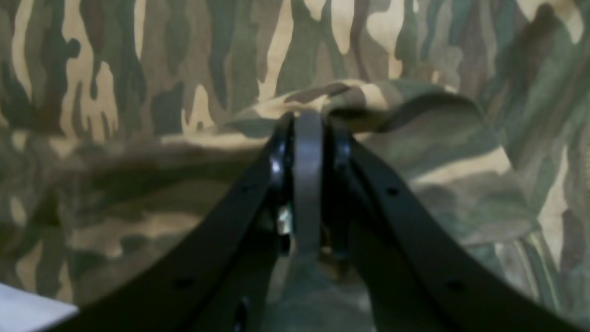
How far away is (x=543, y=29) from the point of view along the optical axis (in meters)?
0.130

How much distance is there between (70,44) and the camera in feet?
0.615

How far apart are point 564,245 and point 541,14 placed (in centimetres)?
9.7

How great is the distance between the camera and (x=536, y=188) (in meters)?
0.131

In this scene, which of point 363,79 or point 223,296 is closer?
point 223,296

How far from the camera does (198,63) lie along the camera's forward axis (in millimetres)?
169

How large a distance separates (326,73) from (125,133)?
0.362 ft

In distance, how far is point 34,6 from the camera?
0.192 metres

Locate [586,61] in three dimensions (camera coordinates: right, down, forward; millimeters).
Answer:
(119, -43, 126)

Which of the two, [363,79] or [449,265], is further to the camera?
[363,79]

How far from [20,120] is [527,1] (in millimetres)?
264

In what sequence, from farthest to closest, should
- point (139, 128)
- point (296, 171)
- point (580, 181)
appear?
1. point (139, 128)
2. point (580, 181)
3. point (296, 171)

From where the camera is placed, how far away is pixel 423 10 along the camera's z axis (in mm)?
141

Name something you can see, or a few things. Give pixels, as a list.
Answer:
- t-shirt (353, 96)

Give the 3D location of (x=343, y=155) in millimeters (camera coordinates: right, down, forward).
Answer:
(14, -3, 93)

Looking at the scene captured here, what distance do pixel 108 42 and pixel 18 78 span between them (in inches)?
2.41

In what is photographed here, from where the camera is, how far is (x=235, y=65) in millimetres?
165

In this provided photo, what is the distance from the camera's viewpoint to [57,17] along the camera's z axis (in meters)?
0.188
